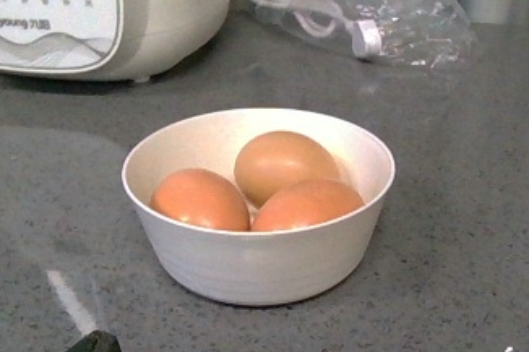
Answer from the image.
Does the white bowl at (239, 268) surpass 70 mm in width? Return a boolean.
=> true
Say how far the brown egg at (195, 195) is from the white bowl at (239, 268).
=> 41 mm
